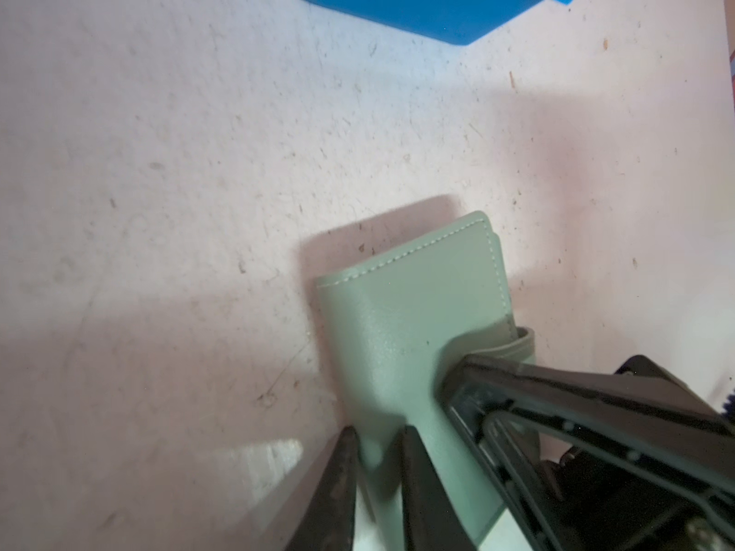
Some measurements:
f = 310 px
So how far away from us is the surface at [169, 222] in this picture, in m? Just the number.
0.08
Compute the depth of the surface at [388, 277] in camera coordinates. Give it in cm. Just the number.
9
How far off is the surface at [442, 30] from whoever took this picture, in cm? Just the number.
11
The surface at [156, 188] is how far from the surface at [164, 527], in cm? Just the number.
8
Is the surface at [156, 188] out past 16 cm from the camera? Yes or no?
no
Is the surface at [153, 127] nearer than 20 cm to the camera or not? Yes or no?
yes
